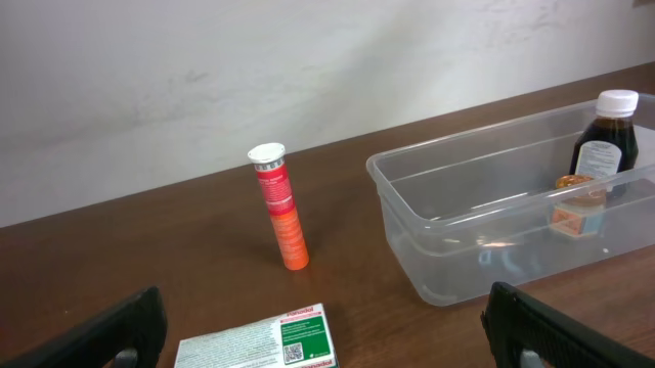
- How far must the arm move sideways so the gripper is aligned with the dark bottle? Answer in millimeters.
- right by 292 mm
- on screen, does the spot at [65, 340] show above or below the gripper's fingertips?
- below
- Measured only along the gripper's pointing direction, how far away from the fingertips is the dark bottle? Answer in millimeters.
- 255 mm
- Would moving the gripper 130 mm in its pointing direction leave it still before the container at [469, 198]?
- yes
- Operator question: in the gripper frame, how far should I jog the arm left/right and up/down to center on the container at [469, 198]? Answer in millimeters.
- right by 164 mm, down by 113 mm
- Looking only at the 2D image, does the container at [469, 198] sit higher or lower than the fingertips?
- higher
